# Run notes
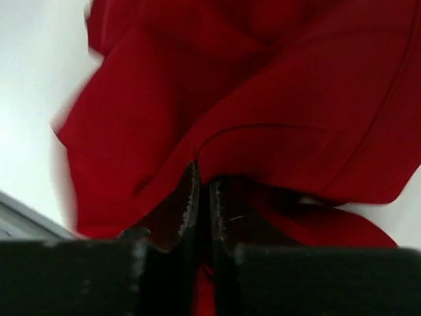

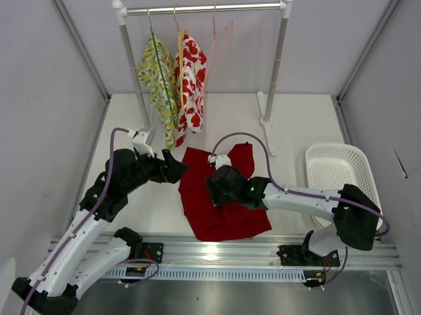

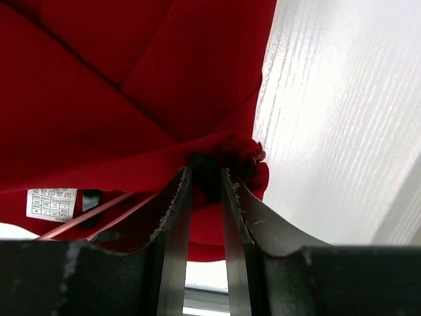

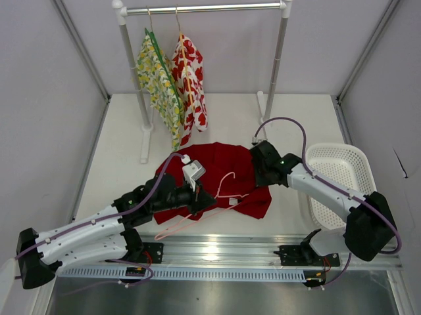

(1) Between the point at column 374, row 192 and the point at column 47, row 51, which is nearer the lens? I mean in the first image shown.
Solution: The point at column 374, row 192.
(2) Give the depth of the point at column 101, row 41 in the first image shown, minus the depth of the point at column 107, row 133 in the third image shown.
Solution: 64 mm.
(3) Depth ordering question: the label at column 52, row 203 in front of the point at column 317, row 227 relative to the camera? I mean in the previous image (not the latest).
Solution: Yes.
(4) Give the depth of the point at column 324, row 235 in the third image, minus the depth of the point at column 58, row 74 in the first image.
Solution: -42 mm.
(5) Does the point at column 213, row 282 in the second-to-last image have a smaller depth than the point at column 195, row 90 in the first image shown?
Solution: No.
